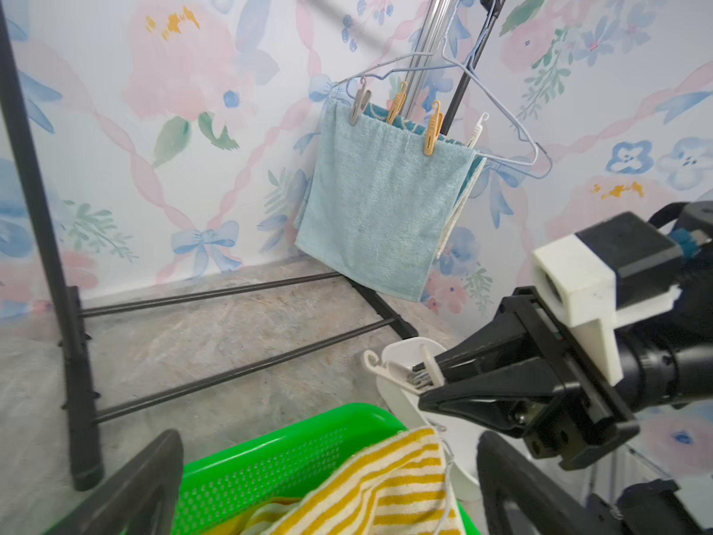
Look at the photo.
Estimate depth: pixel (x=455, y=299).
85.9cm
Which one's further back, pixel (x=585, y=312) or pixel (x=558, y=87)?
pixel (x=558, y=87)
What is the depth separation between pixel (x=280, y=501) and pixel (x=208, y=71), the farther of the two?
14.8cm
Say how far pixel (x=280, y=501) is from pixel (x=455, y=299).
66.3cm
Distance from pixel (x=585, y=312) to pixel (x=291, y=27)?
61.5cm
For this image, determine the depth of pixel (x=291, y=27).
53.5cm
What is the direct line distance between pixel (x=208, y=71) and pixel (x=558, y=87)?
66.9cm
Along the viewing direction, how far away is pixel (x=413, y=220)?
55.8cm
